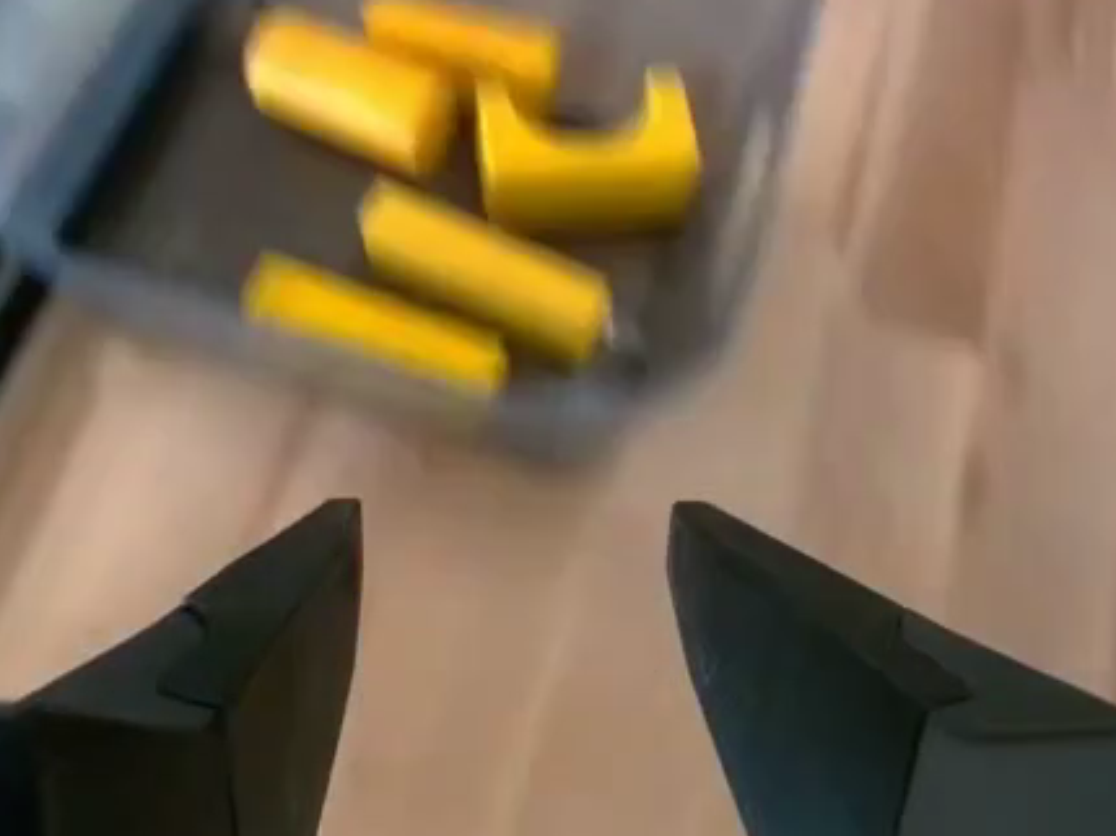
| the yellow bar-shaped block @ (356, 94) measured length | 7.0 cm |
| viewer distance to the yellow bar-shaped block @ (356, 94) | 25.4 cm |
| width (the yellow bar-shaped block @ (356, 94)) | 3.1 cm |
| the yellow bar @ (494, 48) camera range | 25.5 cm |
